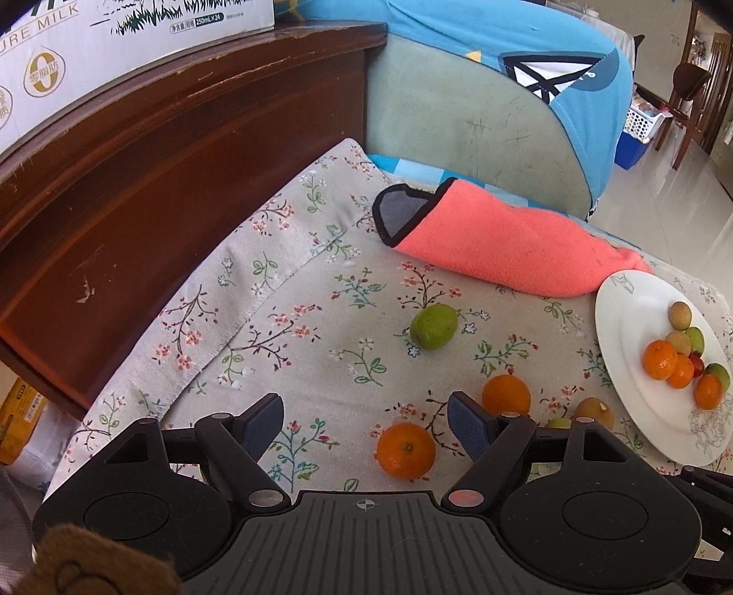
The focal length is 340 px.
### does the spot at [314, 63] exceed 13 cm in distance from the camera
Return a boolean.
true

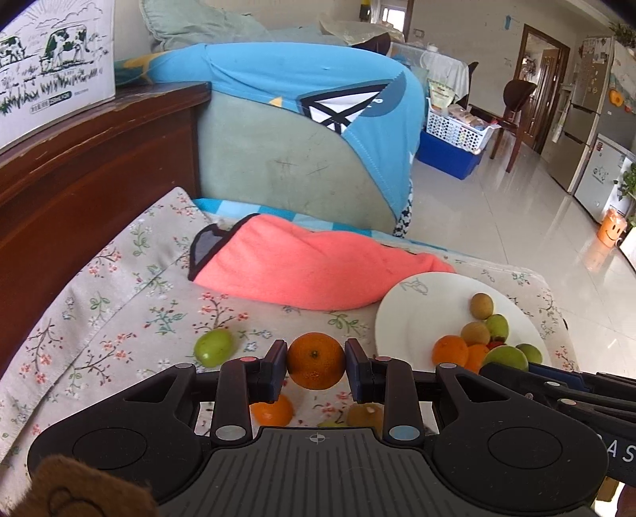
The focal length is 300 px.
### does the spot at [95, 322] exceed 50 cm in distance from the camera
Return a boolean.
false

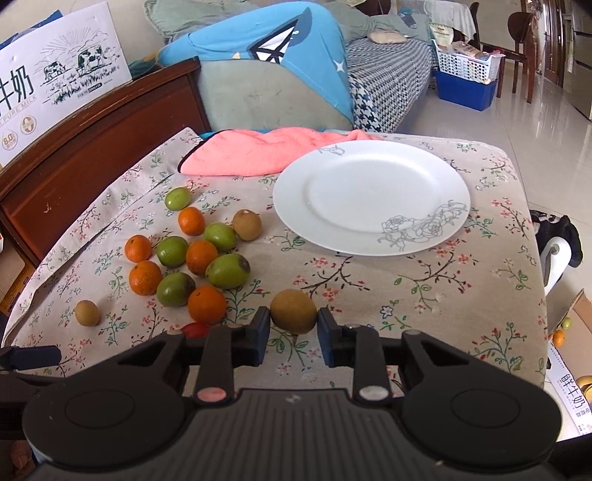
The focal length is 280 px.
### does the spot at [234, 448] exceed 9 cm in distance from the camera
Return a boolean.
false

